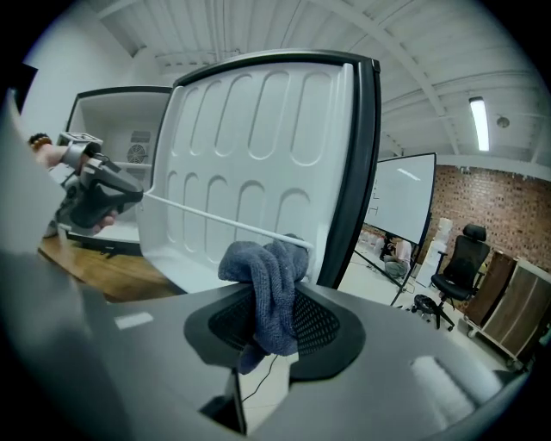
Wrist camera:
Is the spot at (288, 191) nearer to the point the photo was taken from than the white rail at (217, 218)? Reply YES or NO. YES
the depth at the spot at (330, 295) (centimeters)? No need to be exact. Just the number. 8
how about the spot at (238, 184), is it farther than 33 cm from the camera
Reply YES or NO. NO
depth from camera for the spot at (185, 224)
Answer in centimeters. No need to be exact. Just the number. 22
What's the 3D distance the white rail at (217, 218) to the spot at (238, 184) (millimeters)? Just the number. 64
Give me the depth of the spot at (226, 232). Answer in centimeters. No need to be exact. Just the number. 20
